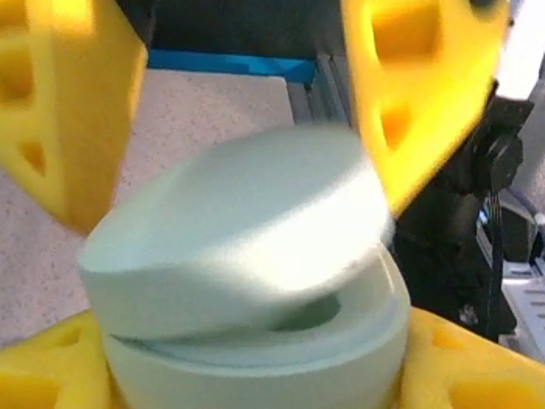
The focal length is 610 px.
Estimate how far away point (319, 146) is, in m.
0.08
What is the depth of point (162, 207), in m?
0.08
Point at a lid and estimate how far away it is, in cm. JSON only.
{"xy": [265, 221], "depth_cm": 6.3}
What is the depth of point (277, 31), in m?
0.72
